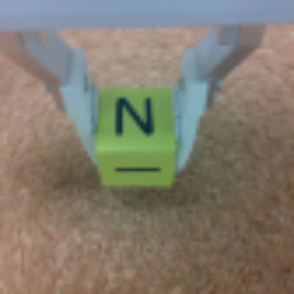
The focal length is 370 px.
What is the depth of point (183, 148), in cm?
17.8
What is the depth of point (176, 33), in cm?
27.3
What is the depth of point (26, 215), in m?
0.21
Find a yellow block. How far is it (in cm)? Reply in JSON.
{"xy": [134, 141], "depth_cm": 16.4}
